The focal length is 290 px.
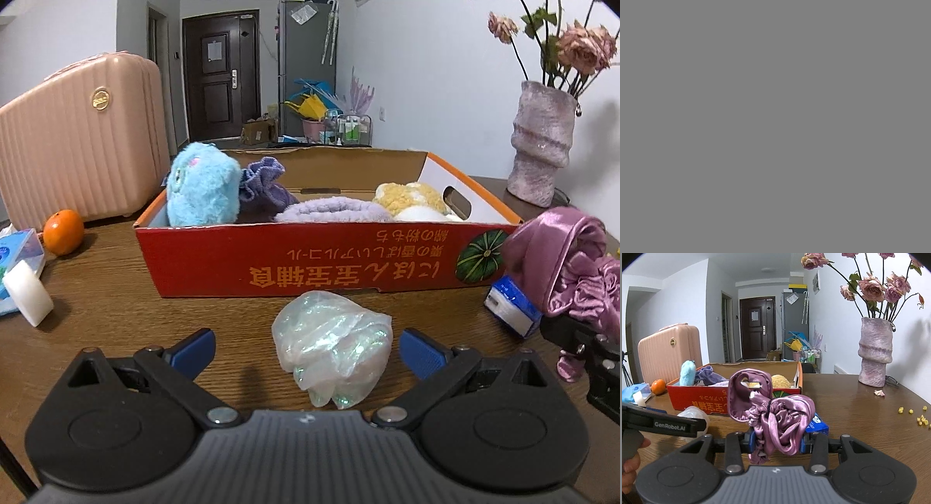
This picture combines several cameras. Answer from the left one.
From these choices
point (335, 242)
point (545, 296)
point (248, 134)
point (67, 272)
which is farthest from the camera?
point (248, 134)

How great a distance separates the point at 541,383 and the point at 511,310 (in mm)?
156

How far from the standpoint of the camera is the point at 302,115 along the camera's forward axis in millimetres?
2423

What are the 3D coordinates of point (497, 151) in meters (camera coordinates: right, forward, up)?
(0.622, 0.759, 0.356)

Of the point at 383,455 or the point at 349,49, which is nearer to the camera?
the point at 383,455

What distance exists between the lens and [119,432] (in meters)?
0.044

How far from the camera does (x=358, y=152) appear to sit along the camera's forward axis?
0.382 metres

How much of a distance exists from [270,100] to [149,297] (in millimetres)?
4554

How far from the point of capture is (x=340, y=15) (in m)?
1.940

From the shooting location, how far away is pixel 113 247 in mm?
296

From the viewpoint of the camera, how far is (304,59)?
230.3 cm

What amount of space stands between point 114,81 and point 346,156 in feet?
1.077

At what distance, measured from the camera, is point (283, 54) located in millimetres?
2241

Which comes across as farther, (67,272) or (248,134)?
(248,134)

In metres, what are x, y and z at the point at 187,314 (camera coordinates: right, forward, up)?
(-0.097, 0.216, -0.044)

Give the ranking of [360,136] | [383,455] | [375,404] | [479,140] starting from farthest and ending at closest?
[360,136] > [479,140] > [375,404] > [383,455]

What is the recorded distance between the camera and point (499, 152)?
0.746m

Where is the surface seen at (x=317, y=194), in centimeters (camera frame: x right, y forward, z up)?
(1.3, 40.7, 9.3)

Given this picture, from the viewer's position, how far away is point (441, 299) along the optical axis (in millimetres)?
231

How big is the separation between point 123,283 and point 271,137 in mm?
3918

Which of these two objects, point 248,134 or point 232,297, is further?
point 248,134

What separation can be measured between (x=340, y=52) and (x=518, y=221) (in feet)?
8.874

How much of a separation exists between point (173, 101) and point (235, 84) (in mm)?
1035
